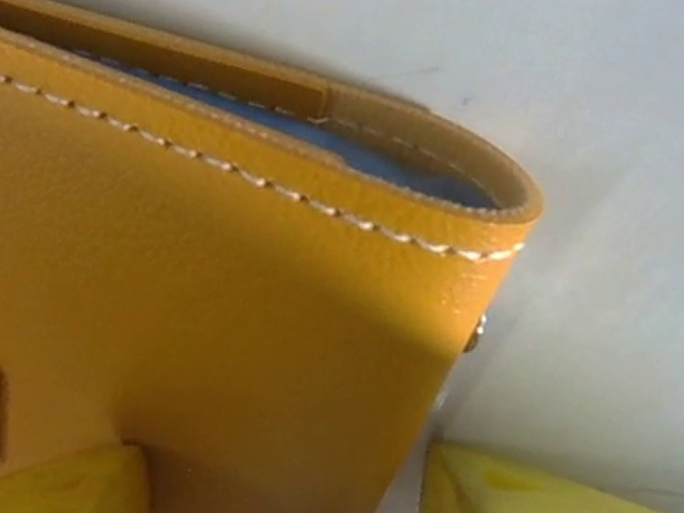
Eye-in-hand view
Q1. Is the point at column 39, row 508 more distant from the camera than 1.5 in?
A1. Yes.

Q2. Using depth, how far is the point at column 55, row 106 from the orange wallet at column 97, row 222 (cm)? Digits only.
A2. 1.2

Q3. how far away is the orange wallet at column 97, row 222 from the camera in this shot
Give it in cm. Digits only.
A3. 6.5

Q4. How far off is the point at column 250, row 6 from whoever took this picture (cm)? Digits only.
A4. 6.6

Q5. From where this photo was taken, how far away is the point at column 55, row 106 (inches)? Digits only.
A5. 2.3

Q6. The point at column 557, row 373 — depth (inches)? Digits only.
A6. 3.3

